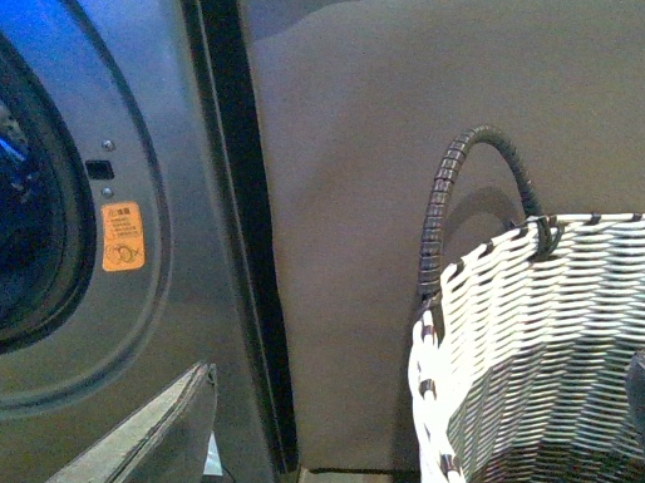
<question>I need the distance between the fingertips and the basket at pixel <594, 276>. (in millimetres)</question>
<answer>roughly 335 millimeters</answer>
